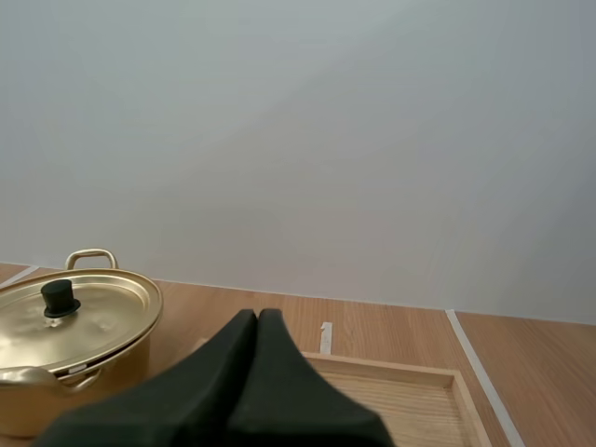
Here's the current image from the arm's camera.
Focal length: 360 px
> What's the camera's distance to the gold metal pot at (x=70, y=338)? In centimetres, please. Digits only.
28.7
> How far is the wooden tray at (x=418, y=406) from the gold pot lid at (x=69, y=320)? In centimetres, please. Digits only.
31.2
